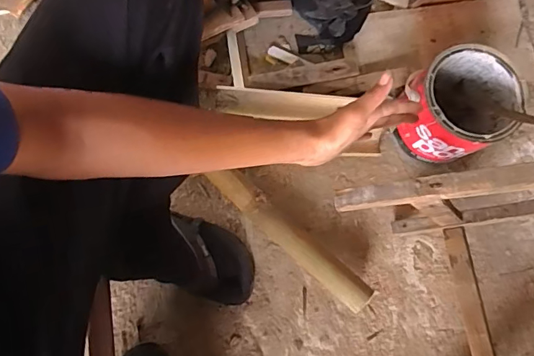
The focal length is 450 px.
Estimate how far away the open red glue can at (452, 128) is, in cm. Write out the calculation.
Edges: (398, 125), (520, 125)
Actual size ≈ 19.7 cm
Size in pixels = 520 - 398 = 122 px
Distance = focal length × actual size / size in pixels = 450 × 19.7 / 122 = 72.7 cm
